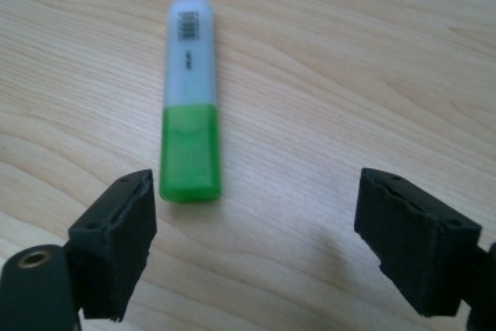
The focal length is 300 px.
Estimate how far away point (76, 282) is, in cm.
6.3
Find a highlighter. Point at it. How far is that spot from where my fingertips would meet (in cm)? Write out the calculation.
Where the fingertips would meet: at (253, 182), depth ≈ 11.2 cm
Highlighter: at (190, 184), depth ≈ 11.3 cm
Forward = object depth - fingertip depth = 11.3 - 11.2 = 0.1 cm
Right of the fingertips ≈ -2.3 cm
Down from the fingertips ≈ 0.1 cm
Distance = √(forward² + right² + down²) = √(0.1² + (-2.3)² + 0.1²) = 2.3 cm
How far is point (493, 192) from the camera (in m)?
0.12
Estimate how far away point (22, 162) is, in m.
0.14
